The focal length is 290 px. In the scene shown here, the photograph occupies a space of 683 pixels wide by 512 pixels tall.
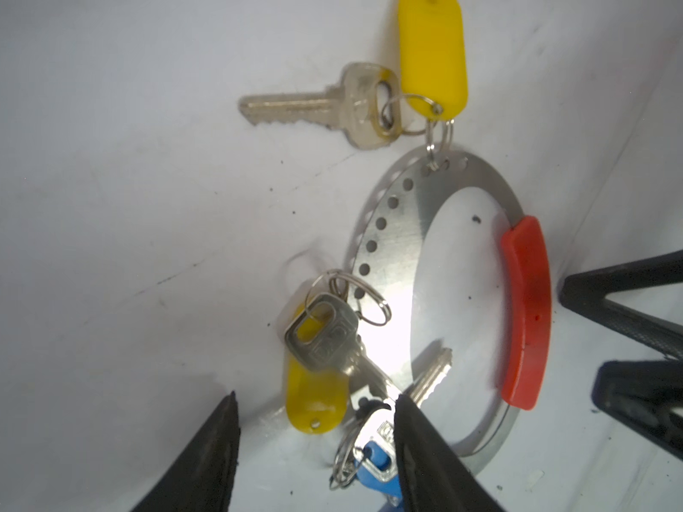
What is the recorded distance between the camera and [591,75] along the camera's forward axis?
133mm

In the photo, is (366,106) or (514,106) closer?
(366,106)

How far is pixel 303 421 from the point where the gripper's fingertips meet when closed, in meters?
0.009

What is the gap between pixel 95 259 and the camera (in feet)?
0.245

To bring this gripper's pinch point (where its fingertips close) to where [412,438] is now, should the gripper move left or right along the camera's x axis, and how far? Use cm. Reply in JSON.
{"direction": "right", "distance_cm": 2.8}

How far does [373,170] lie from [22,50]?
0.326ft

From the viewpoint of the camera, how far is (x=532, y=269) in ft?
0.428

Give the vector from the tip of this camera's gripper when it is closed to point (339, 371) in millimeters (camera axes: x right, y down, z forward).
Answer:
(8, -10, 9)

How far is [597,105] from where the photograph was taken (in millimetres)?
138

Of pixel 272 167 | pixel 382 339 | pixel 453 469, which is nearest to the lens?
pixel 453 469

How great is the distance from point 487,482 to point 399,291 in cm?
10.8

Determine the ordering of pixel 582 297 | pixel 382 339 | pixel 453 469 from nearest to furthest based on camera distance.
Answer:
1. pixel 453 469
2. pixel 382 339
3. pixel 582 297

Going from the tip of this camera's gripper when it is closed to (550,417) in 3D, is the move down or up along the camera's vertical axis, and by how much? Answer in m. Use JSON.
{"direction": "down", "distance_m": 0.029}

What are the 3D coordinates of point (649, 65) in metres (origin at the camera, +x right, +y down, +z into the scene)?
(0.144, -0.084, 0.146)

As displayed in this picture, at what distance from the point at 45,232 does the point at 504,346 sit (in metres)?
0.173

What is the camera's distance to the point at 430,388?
0.416ft

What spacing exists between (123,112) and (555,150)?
16.3 centimetres

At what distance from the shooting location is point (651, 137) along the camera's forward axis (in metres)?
0.155

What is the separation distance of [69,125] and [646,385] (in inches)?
6.78

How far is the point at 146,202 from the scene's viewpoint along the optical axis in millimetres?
77

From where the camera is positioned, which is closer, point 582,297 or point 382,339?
point 382,339

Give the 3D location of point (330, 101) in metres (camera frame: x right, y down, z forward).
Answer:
(-0.004, -0.047, 0.092)

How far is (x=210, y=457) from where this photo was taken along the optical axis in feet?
0.223

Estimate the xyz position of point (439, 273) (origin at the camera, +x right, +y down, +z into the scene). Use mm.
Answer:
(39, 6, 119)

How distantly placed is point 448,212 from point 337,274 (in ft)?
0.165

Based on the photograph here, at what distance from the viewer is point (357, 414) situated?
0.368 feet
